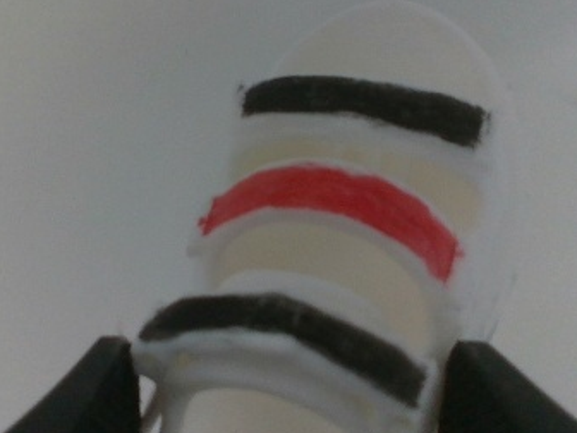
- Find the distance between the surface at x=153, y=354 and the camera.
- 10.2 cm
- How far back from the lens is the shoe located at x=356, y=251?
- 10.6 cm
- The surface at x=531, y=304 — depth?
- 19.5 cm
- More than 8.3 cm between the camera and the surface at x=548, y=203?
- yep
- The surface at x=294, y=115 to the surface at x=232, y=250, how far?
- 2.2 cm
